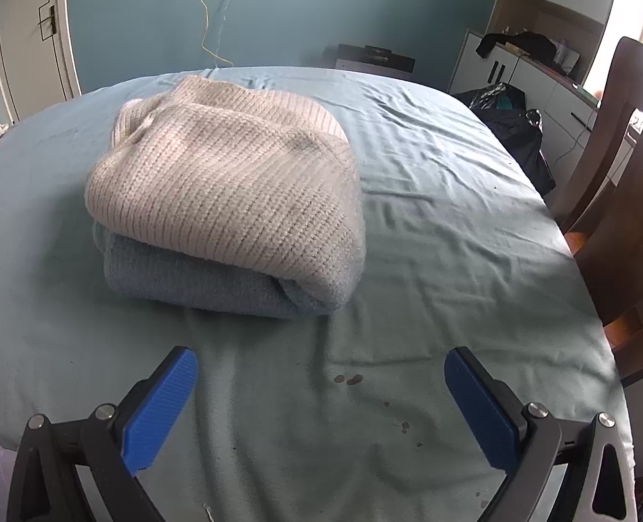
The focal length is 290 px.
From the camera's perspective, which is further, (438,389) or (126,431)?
(438,389)

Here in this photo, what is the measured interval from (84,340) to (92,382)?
5.2 cm

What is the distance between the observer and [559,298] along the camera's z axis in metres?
0.322

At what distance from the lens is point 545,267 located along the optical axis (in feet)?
1.163

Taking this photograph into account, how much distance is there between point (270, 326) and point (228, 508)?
18.0cm

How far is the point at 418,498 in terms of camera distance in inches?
7.14

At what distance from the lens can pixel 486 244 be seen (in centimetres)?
36.2

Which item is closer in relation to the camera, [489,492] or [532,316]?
[489,492]

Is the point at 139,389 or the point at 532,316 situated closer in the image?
the point at 139,389

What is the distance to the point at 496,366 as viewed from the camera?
10.19 inches

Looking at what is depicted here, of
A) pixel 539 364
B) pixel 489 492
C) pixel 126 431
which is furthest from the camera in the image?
pixel 539 364

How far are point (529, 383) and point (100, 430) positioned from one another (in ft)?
1.196

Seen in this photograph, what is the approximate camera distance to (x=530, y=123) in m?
0.896

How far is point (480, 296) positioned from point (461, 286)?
2.7 cm

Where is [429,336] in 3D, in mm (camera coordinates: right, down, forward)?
(112, 78, 280)

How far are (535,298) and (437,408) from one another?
220mm

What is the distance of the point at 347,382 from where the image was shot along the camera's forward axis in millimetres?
248

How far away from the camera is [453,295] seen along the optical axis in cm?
31.0

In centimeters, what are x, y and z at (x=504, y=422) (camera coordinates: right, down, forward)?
(5.6, 4.9, 6.6)

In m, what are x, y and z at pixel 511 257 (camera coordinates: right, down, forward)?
(0.272, -0.008, 0.354)

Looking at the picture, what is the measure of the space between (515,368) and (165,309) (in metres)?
0.389

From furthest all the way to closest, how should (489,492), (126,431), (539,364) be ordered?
(539,364), (489,492), (126,431)

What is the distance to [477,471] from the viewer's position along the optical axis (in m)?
0.195
